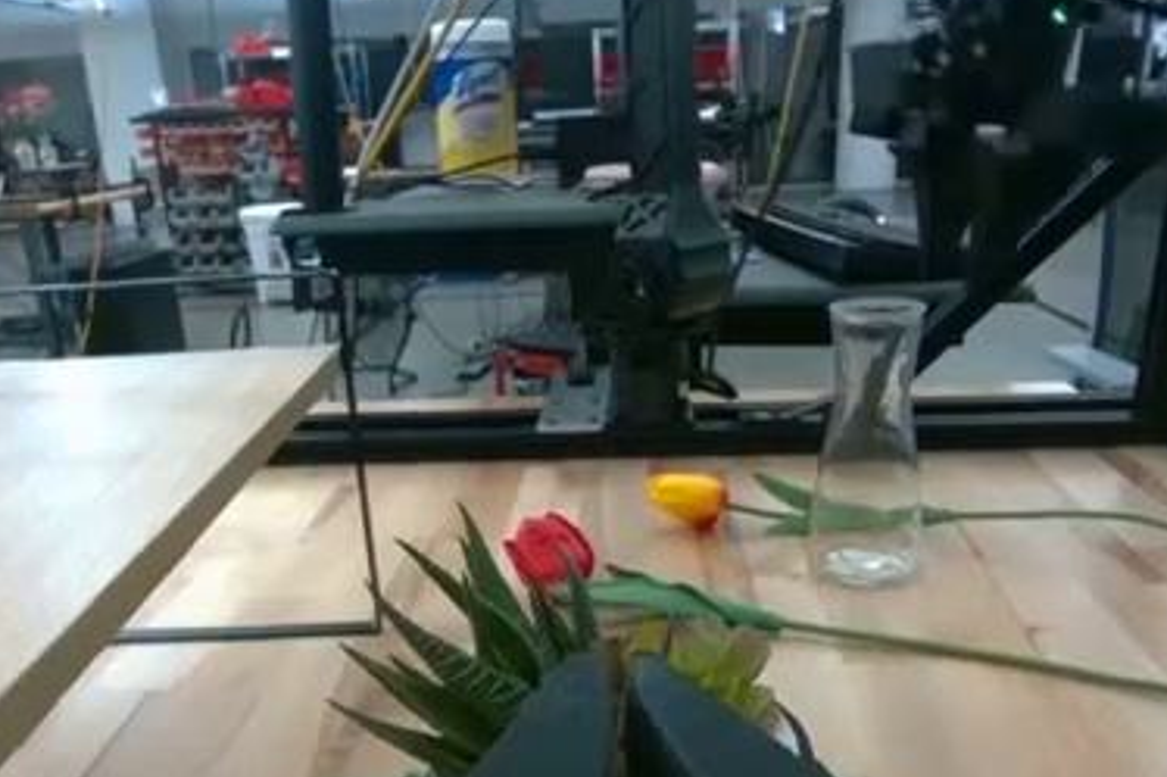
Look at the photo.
Suppose the lens is sharp at the distance of the green leaf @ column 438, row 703. Is the vase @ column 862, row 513 blurry from being behind the focus or in front of the focus?

Behind the focus

In standard pixel coordinates, does the vase have a smaller x-coordinate than the green leaf?

No

Suppose a robot labels objects in order along a horizontal pass, and the vase gets a later label than the green leaf. Did it start at the left or right?

Left

